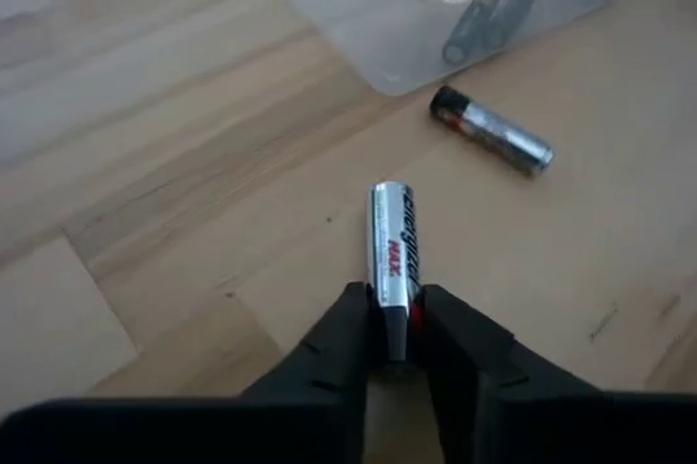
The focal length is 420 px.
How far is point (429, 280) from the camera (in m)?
0.10
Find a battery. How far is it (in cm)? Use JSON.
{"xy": [498, 134], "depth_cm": 11.3}
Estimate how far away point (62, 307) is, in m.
0.09
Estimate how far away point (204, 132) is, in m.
0.11
